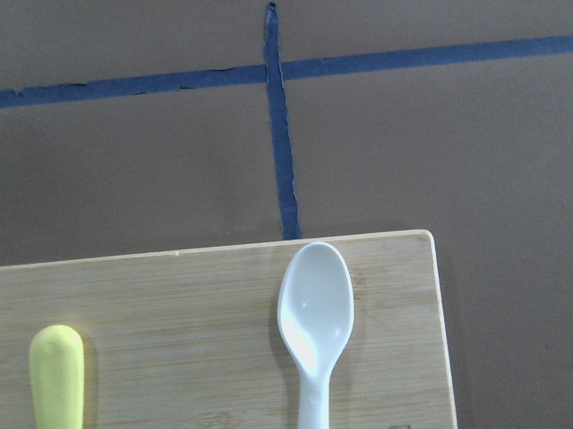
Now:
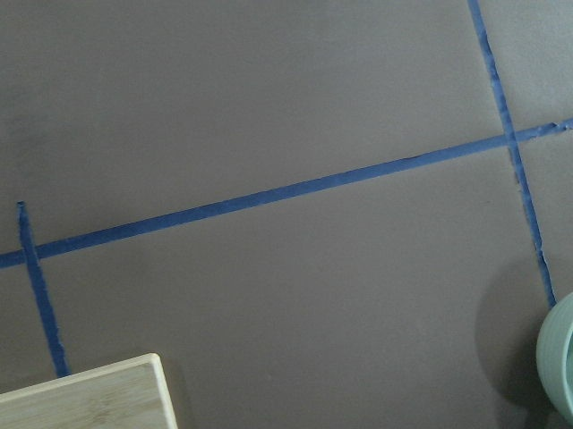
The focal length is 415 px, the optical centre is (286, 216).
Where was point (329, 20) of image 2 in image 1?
out of view
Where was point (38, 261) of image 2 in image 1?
[283, 82]
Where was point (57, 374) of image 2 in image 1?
[284, 236]
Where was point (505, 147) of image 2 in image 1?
out of view
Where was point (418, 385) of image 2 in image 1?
out of view
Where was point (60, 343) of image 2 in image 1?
[295, 194]
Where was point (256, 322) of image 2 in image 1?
[567, 217]
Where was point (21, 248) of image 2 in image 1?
[264, 62]
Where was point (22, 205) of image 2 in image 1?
[274, 7]
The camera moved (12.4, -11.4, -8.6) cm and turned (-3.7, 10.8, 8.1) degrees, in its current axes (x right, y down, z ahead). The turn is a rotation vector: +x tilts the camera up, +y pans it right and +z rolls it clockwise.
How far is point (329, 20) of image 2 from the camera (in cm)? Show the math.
Match in image 1: out of view, so can't triangulate
Estimated depth ≈ 34.4 cm
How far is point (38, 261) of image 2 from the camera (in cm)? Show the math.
Match in image 1: (283, 82)
Lens distortion: small
With the camera's turn undone = (283, 82) rotated by (3.7, -10.8, -8.1) degrees = (181, 56)
Parallax in y = 56 − 261 = -205 px
Pixels from centre = 56 − 216 = -160 px
Depth = (focal length × move down − pixels from centre × move ahead) ÷ parallax = (415 × (-11.4) − (-160) × (-8.6)) ÷ (-205) = (-4731 − 1376) ÷ (-205) = -6107 ÷ (-205) = 29.8 cm
